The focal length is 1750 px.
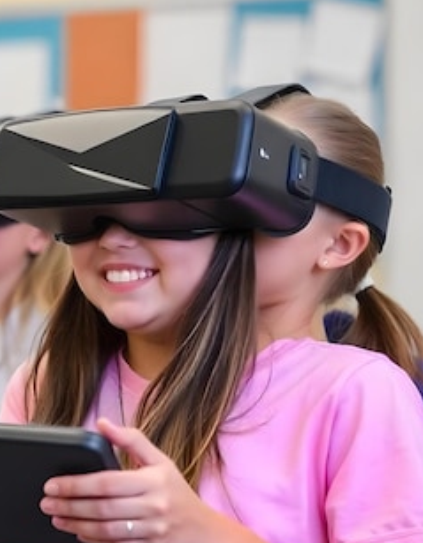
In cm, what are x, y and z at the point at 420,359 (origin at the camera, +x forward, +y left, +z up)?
(170, -20, -9)

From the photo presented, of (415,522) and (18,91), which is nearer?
(415,522)

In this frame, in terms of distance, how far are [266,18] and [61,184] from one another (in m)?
4.15

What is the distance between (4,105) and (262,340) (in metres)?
4.55

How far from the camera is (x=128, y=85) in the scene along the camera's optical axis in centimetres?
566

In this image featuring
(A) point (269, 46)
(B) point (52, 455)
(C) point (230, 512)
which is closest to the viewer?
(B) point (52, 455)

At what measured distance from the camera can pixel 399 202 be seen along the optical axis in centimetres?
524

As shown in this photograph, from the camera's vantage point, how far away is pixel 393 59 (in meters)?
5.20

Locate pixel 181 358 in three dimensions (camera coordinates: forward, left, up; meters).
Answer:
(1.40, 0.02, -0.07)

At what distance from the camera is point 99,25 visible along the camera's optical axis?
226 inches

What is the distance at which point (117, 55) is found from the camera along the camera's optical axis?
5673mm

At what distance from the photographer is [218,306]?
1.40 m

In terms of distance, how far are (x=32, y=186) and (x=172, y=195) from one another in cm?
12

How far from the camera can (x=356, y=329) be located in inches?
65.4

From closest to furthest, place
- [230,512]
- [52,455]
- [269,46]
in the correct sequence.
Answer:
[52,455] → [230,512] → [269,46]

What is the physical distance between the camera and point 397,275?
5.23 meters

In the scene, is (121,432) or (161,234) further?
(161,234)

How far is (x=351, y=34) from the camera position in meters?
5.25

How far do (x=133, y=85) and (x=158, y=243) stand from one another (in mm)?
4302

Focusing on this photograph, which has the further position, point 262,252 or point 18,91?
point 18,91

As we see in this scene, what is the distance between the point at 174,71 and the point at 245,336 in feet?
13.8

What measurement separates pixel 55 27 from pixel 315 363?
4535 mm

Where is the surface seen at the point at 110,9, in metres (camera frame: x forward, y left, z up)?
(5.71, 0.33, 0.85)
